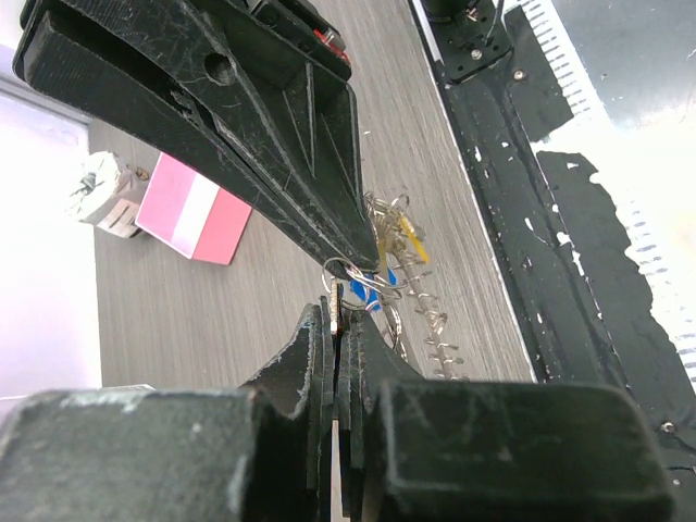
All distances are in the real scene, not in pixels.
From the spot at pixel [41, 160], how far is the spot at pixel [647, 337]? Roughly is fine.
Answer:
994 mm
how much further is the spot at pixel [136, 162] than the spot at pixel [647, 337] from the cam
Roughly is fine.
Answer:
431 mm
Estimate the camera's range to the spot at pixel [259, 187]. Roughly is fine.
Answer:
144 mm
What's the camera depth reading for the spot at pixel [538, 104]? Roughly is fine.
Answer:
426 mm
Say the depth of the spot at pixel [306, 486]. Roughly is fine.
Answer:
60 mm
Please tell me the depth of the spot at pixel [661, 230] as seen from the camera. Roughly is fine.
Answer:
360 mm
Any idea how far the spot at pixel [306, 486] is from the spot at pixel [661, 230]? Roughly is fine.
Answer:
410 mm
